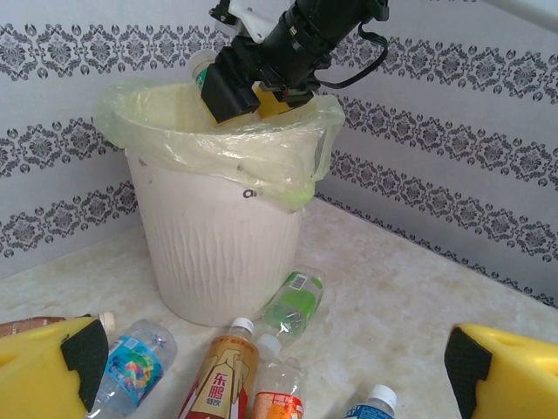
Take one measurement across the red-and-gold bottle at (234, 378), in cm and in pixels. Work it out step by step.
Real span ≈ 6.0 cm
Opposite edges: (203, 364), (252, 386)
Apparent span = √((252 − 203)² + (386 − 364)²) = 54 px
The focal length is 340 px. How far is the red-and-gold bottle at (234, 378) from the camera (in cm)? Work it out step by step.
Distance from the camera = focal length × real span / apparent span = 340 × 6.0 / 54 = 37.8 cm
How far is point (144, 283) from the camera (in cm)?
57.0
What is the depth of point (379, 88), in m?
0.734
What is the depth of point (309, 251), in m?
0.672
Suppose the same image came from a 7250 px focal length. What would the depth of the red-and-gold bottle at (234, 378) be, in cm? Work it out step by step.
Distance from the camera = focal length × real span / apparent span = 7250 × 6.0 / 54 = 805.6 cm
